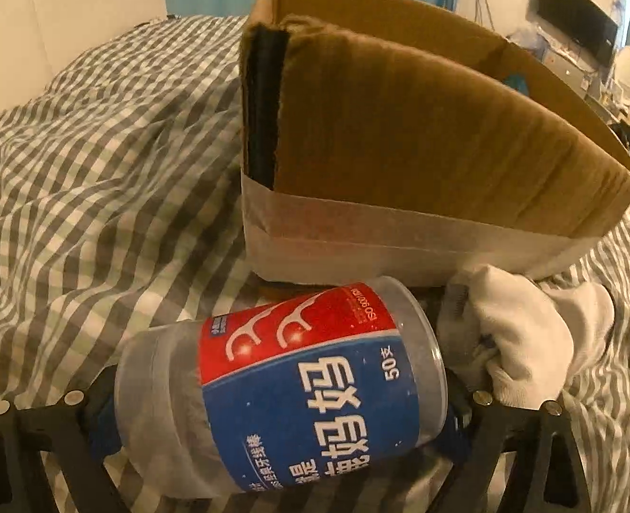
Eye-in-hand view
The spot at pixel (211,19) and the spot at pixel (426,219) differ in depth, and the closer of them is the spot at pixel (426,219).
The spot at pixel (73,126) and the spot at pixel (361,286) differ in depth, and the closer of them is the spot at pixel (361,286).
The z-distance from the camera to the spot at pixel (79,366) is 8.3 cm.
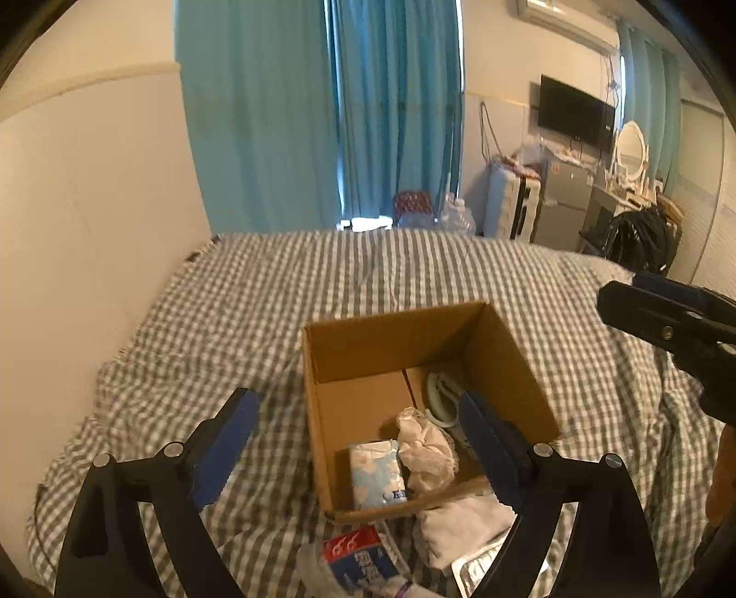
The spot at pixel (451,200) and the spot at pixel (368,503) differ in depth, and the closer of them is the spot at pixel (368,503).
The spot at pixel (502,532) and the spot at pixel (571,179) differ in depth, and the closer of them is the spot at pixel (502,532).
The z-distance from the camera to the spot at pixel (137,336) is 39.0 cm.
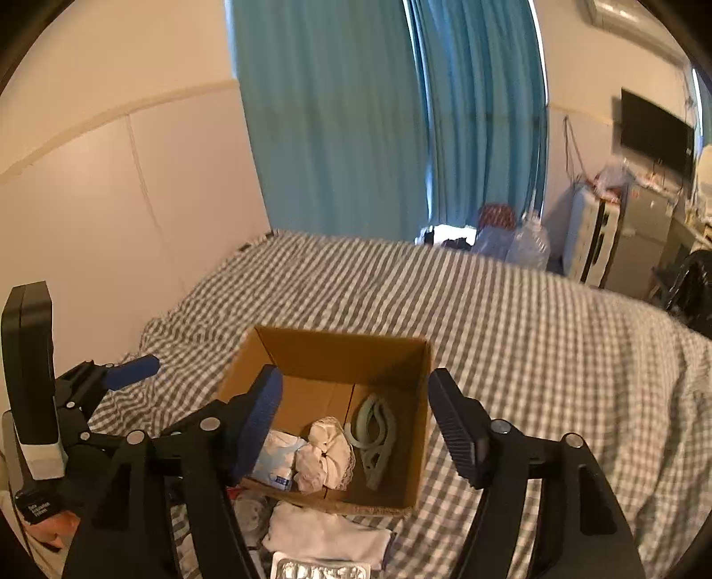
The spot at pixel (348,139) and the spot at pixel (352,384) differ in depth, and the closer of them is the spot at pixel (352,384).
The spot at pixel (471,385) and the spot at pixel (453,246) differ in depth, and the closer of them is the spot at pixel (471,385).
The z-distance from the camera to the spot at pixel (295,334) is 32.2 cm.
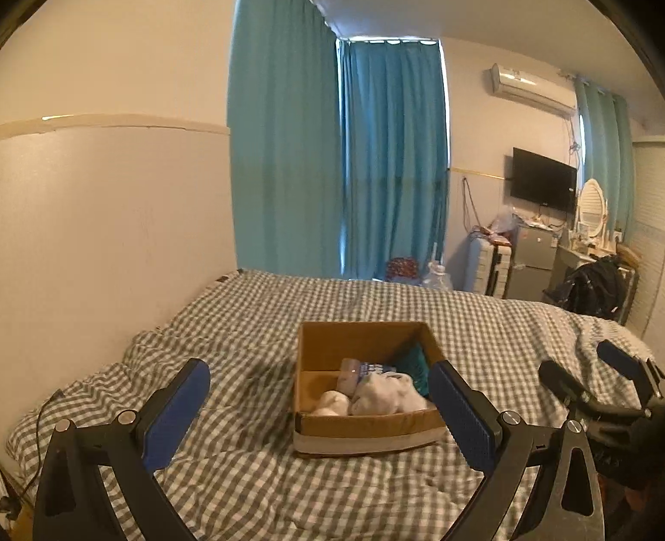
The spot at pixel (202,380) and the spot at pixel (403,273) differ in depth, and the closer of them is the spot at pixel (202,380).
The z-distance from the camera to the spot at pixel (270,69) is 95.2 cm.
